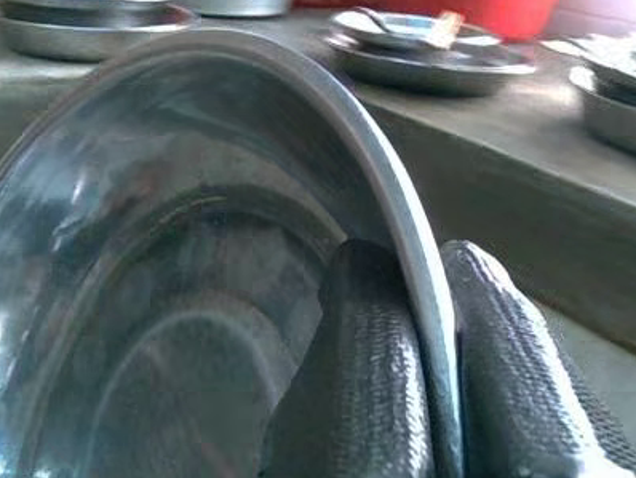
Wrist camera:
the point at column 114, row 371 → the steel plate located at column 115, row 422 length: 1.3 centimetres
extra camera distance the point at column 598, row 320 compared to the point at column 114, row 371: 20.4 centimetres
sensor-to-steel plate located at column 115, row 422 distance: 16.9 centimetres
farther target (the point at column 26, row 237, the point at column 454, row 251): the point at column 26, row 237
